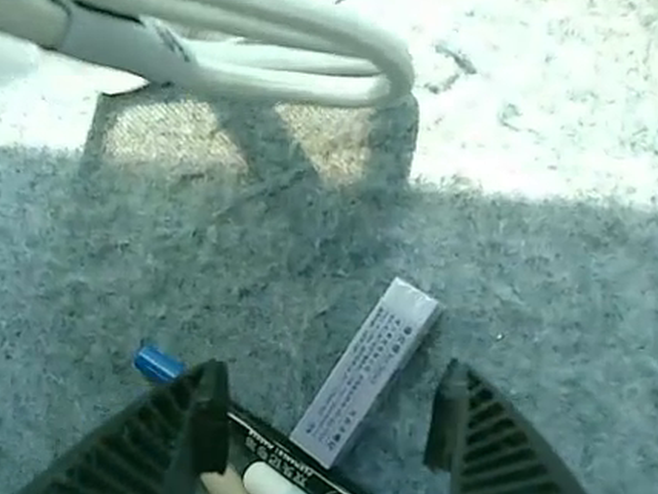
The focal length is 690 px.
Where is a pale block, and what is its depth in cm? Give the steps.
Location: (366, 371)
Edges: (310, 455), (421, 290)
Size in pixels = sqrt((421 - 310)^2 + (455 - 290)^2) = 199 px
Real size: about 6.1 cm
Distance = focal length * real size / size in pixels = 690 * 6.1 / 199 = 21.2 cm
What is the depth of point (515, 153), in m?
0.22
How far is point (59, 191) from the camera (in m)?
0.27
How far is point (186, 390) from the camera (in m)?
0.12
